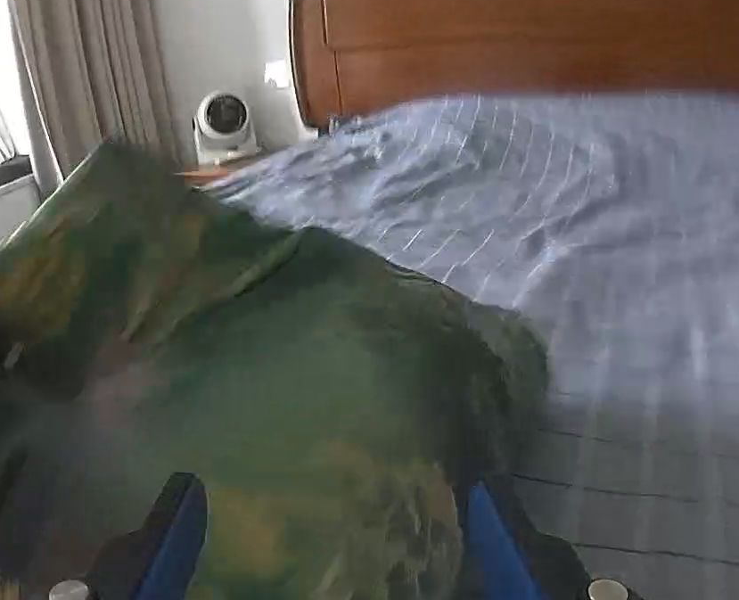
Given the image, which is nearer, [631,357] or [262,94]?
[631,357]

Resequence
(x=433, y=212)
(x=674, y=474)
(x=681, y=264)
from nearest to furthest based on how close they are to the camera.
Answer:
(x=674, y=474) → (x=681, y=264) → (x=433, y=212)

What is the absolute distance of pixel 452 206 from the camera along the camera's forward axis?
975 mm

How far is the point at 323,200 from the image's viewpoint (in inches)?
40.40

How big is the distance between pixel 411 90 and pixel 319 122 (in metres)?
0.372

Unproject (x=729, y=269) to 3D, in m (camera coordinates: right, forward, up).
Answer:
(0.502, 0.645, 0.052)

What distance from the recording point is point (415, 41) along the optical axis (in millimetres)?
1681

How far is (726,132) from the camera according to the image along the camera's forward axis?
46.64 inches

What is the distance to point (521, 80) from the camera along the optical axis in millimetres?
1580

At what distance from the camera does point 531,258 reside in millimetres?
726

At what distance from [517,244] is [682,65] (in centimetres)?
111.7

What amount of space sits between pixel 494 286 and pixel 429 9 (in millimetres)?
1357

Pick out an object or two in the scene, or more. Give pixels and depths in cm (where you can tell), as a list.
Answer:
- wooden headboard [560,34]: 147.8 cm
- small white fan [225,123]: 206.7 cm
- bed [729,310]: 54.1 cm
- garment [239,373]

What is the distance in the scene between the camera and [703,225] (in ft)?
2.684

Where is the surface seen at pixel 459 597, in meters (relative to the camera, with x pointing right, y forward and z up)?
(0.050, 0.255, -0.155)

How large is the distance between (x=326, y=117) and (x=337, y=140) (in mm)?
309

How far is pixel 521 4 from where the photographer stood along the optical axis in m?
1.498

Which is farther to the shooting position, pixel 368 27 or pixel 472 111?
pixel 368 27
